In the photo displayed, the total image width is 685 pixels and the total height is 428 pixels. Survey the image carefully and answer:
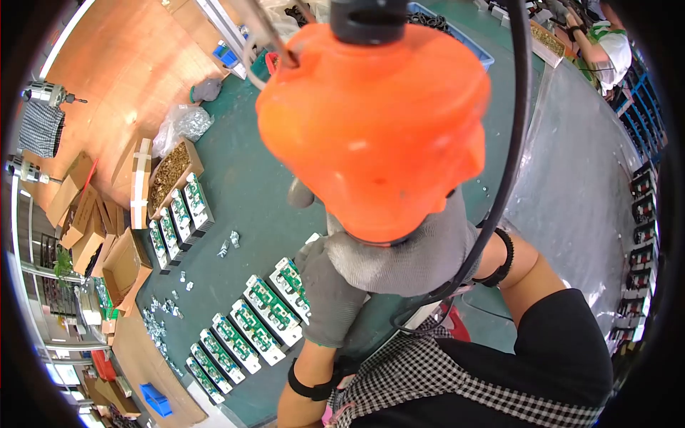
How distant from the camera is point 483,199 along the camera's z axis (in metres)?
0.32

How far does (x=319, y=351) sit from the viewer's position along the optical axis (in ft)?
0.72

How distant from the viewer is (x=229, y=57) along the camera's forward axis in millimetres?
443

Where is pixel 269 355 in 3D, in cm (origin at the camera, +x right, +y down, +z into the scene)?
(-12.2, 26.4, 30.5)

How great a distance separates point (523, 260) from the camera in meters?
0.18

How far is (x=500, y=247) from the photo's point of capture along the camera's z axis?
164mm

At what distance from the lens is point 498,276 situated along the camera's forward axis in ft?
0.57

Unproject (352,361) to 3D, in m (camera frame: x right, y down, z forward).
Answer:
(0.020, 0.230, 0.262)

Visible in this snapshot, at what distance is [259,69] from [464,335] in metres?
1.11

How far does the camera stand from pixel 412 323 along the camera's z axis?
34.5 cm

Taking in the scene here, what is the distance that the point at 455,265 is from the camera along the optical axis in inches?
4.25

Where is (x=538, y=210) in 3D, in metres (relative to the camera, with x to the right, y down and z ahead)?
(0.382, 0.009, 0.291)

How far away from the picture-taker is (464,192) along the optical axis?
1.047 ft
